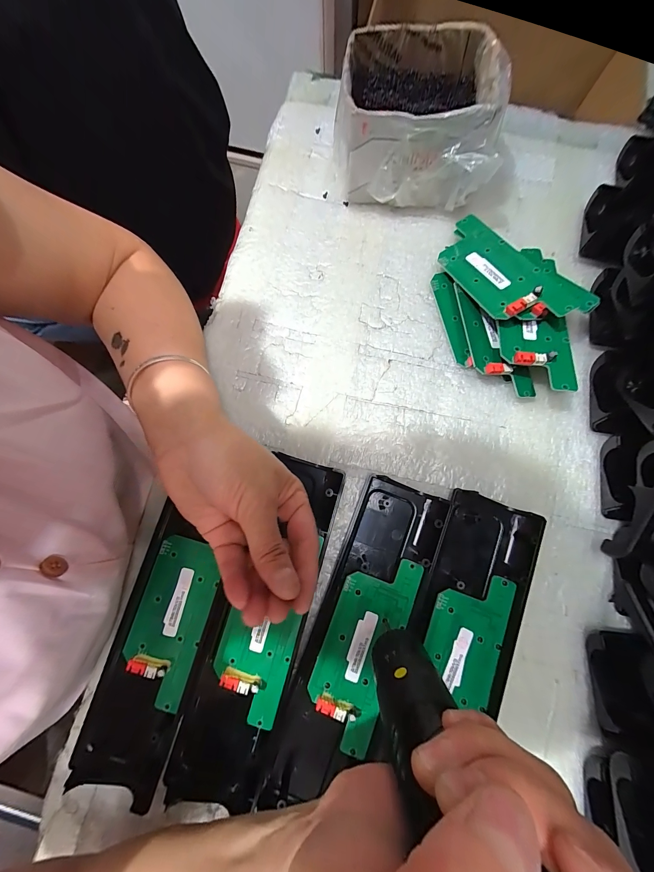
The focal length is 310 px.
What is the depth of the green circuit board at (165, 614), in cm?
23.3
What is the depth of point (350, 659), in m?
0.229
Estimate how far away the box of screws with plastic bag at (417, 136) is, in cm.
27.6
